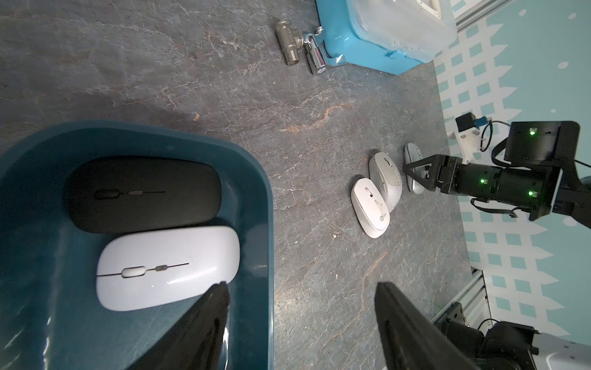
Should the camera swing right or left to carry the black mouse at column 143, row 193 away from the centre of the view?
right
In top-left-origin pixel coordinates, is the y of the white mouse at column 166, row 263 minus the y of the black mouse at column 143, row 193 negative or positive?
positive
Suppose a sheet of paper hides the photo's right half. Would most of the black mouse at column 143, row 193 be hidden?
no
